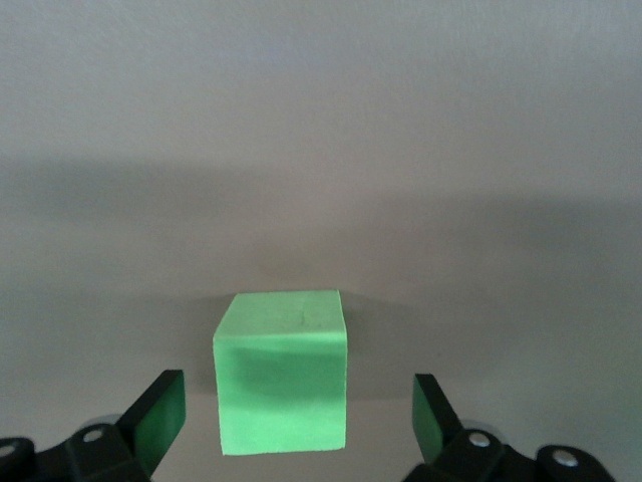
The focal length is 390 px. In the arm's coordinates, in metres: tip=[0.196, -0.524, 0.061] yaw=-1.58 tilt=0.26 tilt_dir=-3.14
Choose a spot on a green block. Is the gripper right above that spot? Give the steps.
Green block: at (282, 387)
Spot straight below the gripper: (300, 386)
Gap right in the image ≈ -0.008 m
Gap up in the image ≈ 0.000 m
Image right, in the arm's axes = (cos(yaw), sin(yaw)) = (cos(-1.58), sin(-1.58)) = (-0.009, -1.000)
Image up, in the arm's axes = (-sin(yaw), cos(yaw)) = (1.000, -0.009)
Move = gap right × image right + gap up × image up = -0.008 × (-0.009, -1.000) + 0.000 × (1.000, -0.009) = (0.000, 0.008) m
Target = tip + move = (0.196, -0.524) + (0.000, 0.008) = (0.196, -0.516) m
Length of the move = √(0.000² + 0.008²) = 0.008 m
Lined up (within 0.02 m)? 0.008 < 0.02, so yes
